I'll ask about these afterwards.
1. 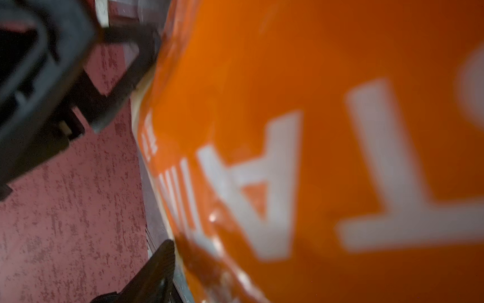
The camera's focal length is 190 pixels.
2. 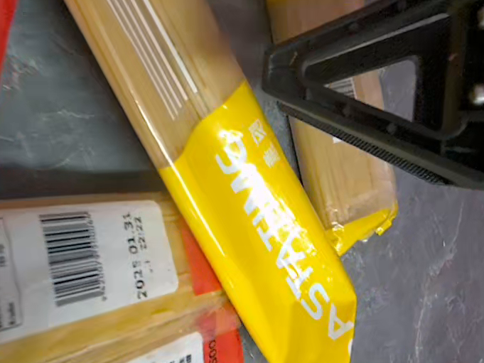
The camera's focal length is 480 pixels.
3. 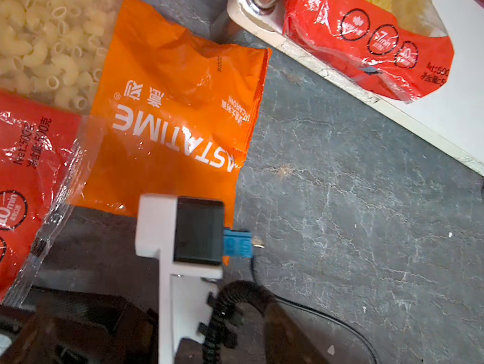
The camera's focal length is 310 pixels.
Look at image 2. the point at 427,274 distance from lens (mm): 424
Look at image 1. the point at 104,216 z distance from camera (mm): 554
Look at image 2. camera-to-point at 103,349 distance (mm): 150
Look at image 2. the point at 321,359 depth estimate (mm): 238
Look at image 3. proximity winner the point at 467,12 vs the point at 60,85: point at 60,85
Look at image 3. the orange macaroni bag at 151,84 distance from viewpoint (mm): 202
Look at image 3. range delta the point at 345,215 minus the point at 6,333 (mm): 255
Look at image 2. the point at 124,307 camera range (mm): 162
